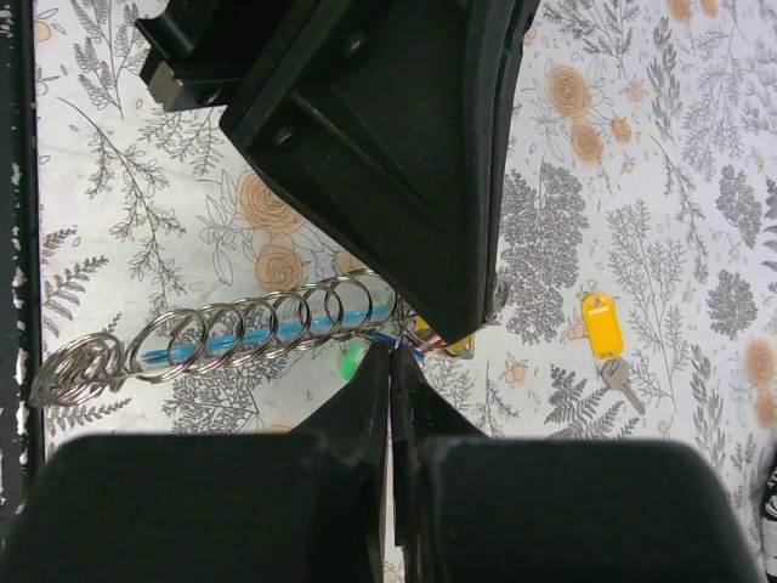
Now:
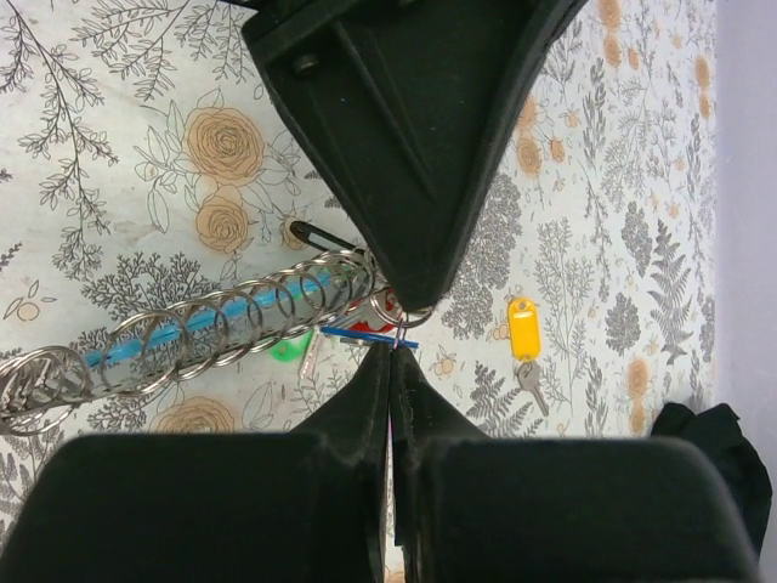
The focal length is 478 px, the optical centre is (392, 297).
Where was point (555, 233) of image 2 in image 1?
[630, 219]
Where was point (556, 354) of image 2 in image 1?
[647, 346]
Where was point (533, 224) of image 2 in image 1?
[601, 213]
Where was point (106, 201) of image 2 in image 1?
[180, 266]
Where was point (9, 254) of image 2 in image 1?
[113, 323]
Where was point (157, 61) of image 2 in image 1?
[207, 139]
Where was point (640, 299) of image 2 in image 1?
[752, 273]
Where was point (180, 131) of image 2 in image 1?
[233, 195]
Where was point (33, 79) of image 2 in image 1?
[115, 179]
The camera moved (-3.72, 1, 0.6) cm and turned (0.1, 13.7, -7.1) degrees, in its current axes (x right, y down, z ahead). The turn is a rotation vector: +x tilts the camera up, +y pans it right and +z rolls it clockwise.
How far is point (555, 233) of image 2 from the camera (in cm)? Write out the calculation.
In image 1: (630, 219)
Lens distortion: small
Without the rotation = (630, 219) rotated by (-0.1, -13.7, 7.1) degrees = (507, 247)
Disparity in x = 507 - 555 = -48 px
Pixels from centre = 507 - 392 = 115 px
Depth = (focal length · move right - pixels from centre · move ahead) / disparity = (478 · (-3.72) - 115 · 0.6) / (-48) = (-1778.16 - 69) / (-48) = -1847.16 / (-48) = 38.5 cm
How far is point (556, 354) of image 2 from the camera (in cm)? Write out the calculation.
In image 1: (647, 346)
Lens distortion: small
Without the rotation = (647, 346) rotated by (-0.1, -13.7, 7.1) degrees = (508, 364)
Disparity in x = 508 - 556 = -48 px
Pixels from centre = 508 - 392 = 116 px
Depth = (focal length · move right - pixels from centre · move ahead) / disparity = (478 · (-3.72) - 116 · 0.6) / (-48) = (-1778.16 - 69.6) / (-48) = -1847.76 / (-48) = 38.5 cm
